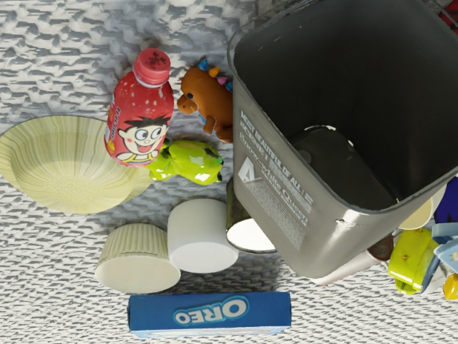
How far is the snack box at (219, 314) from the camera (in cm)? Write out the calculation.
Endpoints: (126, 315), (291, 312)
True size ≈ 25.9 cm
Size in pixels = sqrt((291 - 126)^2 + (315 - 312)^2) = 165 px
Focal length ≈ 680 px
Distance = focal length * true size / size in pixels = 680 * 25.9 / 165 = 106.7 cm
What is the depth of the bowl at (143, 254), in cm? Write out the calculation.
Endpoints: (95, 272), (181, 272)
True size ≈ 11.9 cm
Size in pixels = 181 - 95 = 86 px
Distance = focal length * true size / size in pixels = 680 * 11.9 / 86 = 94.1 cm
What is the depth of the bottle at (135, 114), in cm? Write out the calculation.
Endpoints: (157, 48), (127, 165)
True size ≈ 12.1 cm
Size in pixels = sqrt((157 - 127)^2 + (165 - 48)^2) = 121 px
Distance = focal length * true size / size in pixels = 680 * 12.1 / 121 = 68.0 cm
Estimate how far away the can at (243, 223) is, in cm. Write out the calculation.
Endpoints: (230, 178), (276, 252)
True size ≈ 10.9 cm
Size in pixels = sqrt((276 - 230)^2 + (252 - 178)^2) = 87 px
Distance = focal length * true size / size in pixels = 680 * 10.9 / 87 = 85.2 cm
